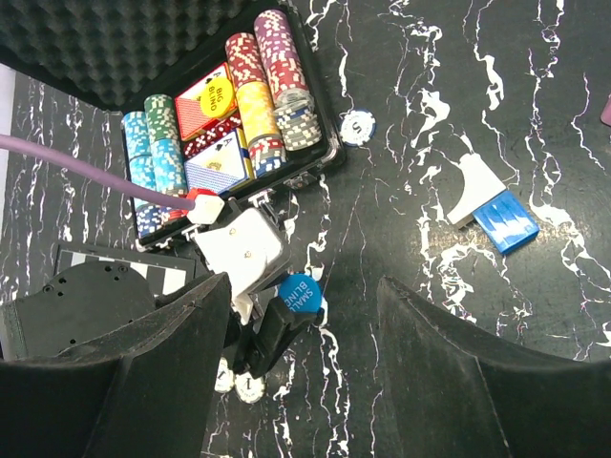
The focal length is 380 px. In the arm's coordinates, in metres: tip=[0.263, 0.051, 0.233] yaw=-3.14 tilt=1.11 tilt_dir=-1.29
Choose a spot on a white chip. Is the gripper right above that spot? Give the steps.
White chip: pixel (357, 131)
Going straight down, the gripper lands at: (423, 291)
Error right in the image ≈ -0.057 m
Error up in the image ≈ 0.164 m
Image right, in the arm's axes = (cos(yaw), sin(yaw)) = (cos(-3.14), sin(-3.14)) = (-1.000, -0.002)
Image up, in the arm's axes = (-sin(yaw), cos(yaw)) = (0.002, -1.000)
Move = error right × image right + error up × image up = -0.057 × (-1.000, -0.002) + 0.164 × (0.002, -1.000) = (0.057, -0.164) m
Goal = tip + move = (0.263, 0.051) + (0.057, -0.164) = (0.320, -0.113) m
Distance to move = √(0.057² + (-0.164)²) = 0.174 m
Lined up (within 0.02 m)? 0.174 ≥ 0.02, so no
